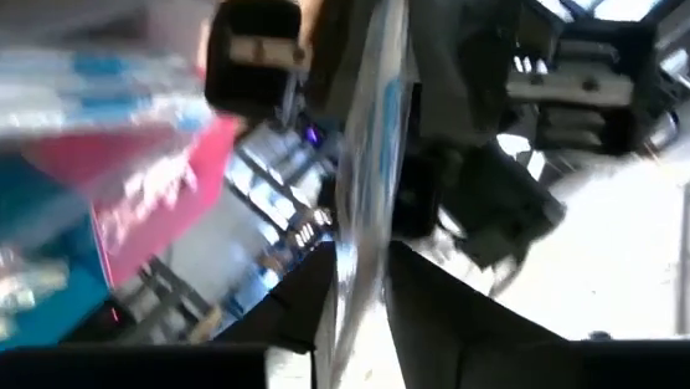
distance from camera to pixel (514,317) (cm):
7
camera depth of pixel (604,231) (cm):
330
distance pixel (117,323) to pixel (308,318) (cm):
296
